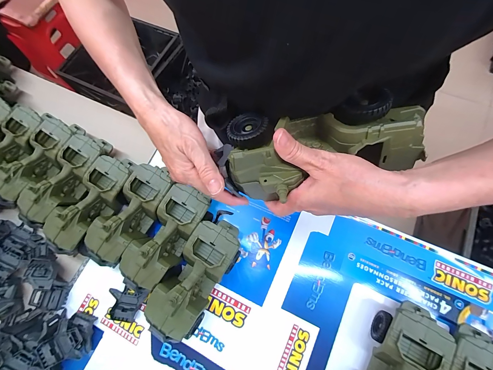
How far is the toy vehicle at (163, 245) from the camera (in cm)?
43.5
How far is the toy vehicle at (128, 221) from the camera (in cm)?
45.2
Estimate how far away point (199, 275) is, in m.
0.37
